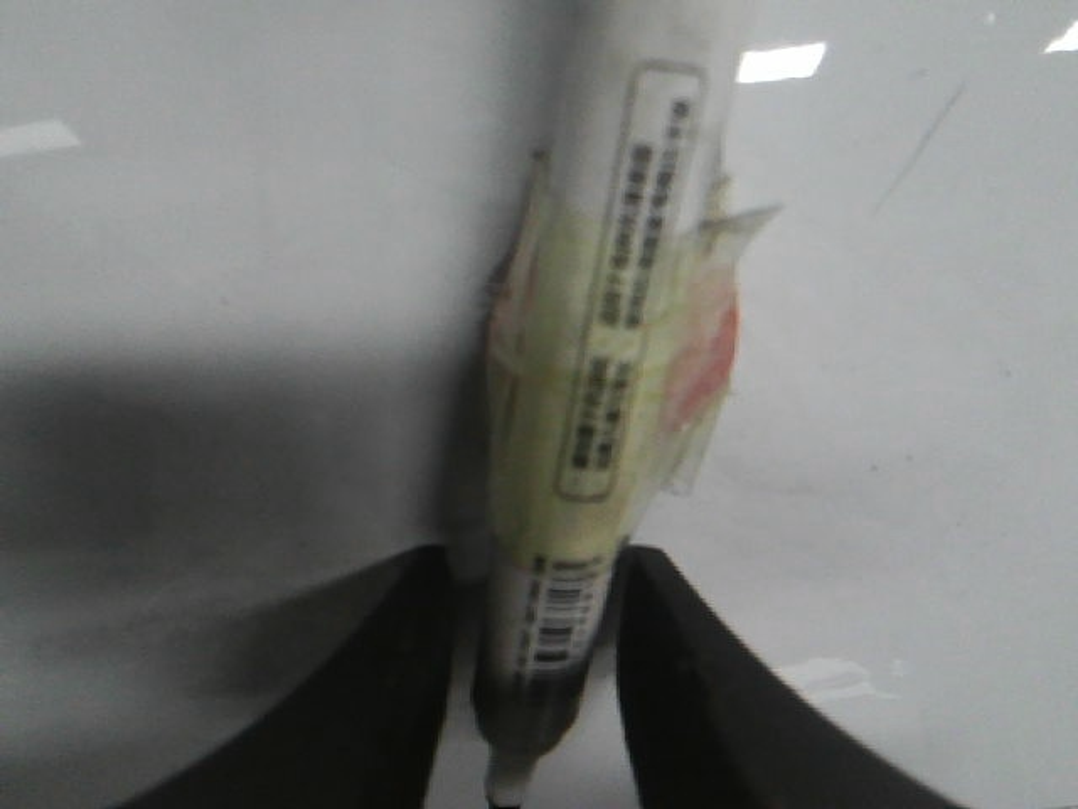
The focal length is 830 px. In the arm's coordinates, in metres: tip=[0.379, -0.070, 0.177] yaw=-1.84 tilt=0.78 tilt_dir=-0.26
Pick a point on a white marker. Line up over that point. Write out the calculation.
White marker: at (617, 353)
Where the gripper would land: (537, 606)
Error right in the image ≈ 0.006 m
Error up in the image ≈ 0.017 m
Image right, in the arm's axes = (cos(yaw), sin(yaw)) = (cos(-1.84), sin(-1.84)) = (-0.266, -0.964)
Image up, in the arm's axes = (-sin(yaw), cos(yaw)) = (0.964, -0.266)
Move = error right · image right + error up · image up = 0.006 · (-0.266, -0.964) + 0.017 · (0.964, -0.266) = (0.015, -0.010) m
Goal = tip + move = (0.379, -0.070) + (0.015, -0.010) = (0.394, -0.080) m
Distance to move = √(0.015² + (-0.010)²) = 0.018 m
Lined up to begin with (within 0.02 m)? 0.018 < 0.02, so yes
